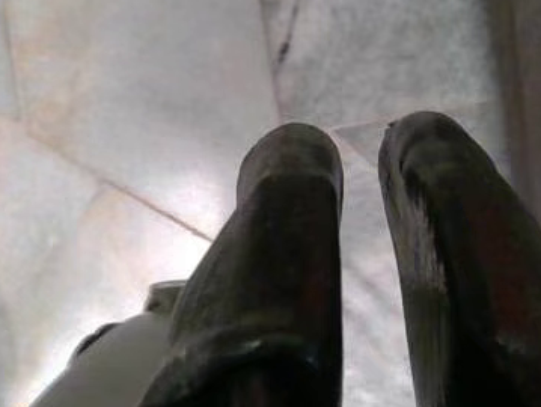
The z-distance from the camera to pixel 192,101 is 66.2 cm.
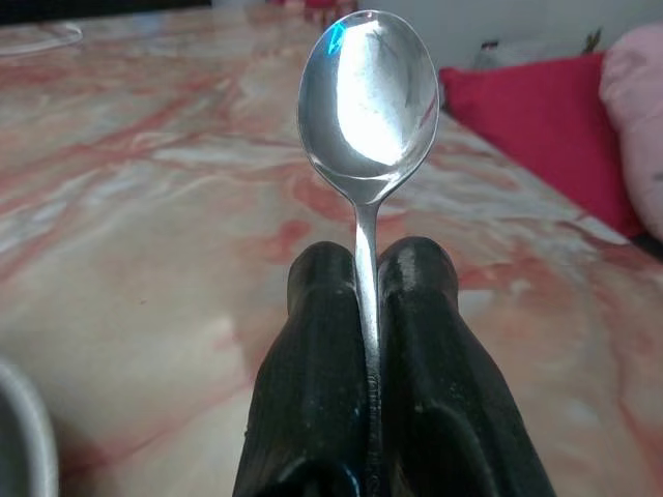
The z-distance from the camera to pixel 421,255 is 9.1 cm.
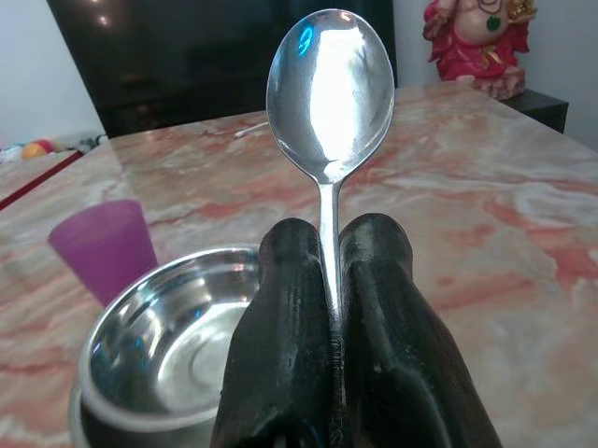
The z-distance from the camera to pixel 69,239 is 29.8 cm.
